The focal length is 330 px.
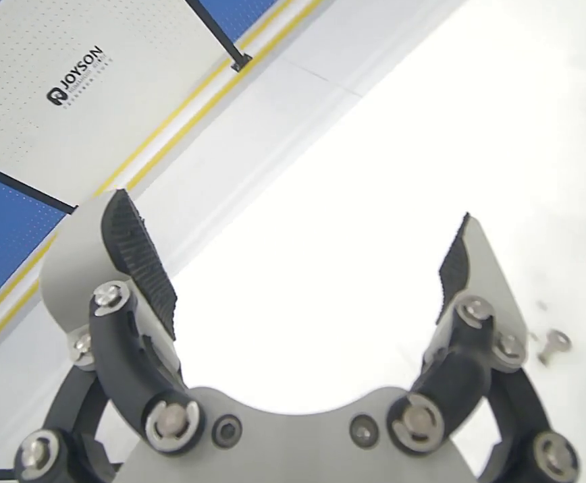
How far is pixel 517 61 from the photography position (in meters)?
0.375

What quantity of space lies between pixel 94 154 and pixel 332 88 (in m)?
1.570

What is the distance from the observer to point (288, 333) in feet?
1.336

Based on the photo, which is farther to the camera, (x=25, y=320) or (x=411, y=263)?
(x=25, y=320)

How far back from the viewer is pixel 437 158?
0.388 meters

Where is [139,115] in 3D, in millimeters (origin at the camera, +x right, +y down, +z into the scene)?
(-979, -800, 1991)

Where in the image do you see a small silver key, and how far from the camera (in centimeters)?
(553, 345), 26.8 centimeters

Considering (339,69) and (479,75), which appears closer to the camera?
(479,75)

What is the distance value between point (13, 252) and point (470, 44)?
2.836 m

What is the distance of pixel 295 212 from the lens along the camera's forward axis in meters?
0.476

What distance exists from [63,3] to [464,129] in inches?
78.75

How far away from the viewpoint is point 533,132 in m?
0.337

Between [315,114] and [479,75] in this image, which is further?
[315,114]

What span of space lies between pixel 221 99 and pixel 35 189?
130.2 centimetres

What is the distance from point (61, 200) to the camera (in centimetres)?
213.8

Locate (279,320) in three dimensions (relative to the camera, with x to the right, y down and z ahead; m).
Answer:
(-0.016, 0.099, 0.420)

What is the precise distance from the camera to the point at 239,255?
19.65 inches

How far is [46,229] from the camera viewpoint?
2218 mm
